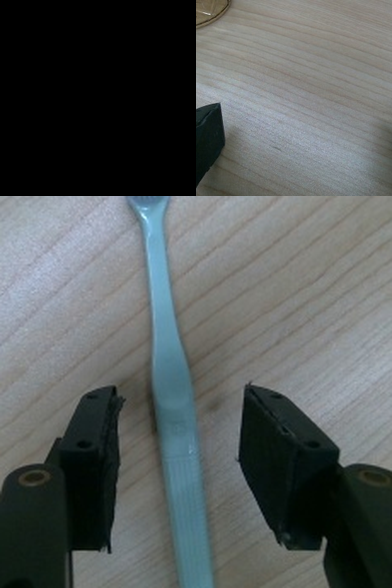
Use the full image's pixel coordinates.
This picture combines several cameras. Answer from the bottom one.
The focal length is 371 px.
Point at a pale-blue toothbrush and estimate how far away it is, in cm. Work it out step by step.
Location: (172, 402)
Endpoints: (154, 397), (193, 392)
Apparent size = sqrt((193 - 154)^2 + (397 - 392)^2) = 39 px
Physical size: about 1.3 cm
Distance from the camera = focal length * physical size / apparent size = 371 * 1.3 / 39 = 12.4 cm
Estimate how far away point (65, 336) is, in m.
0.116
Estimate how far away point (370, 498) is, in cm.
6.3
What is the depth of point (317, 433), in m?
0.074
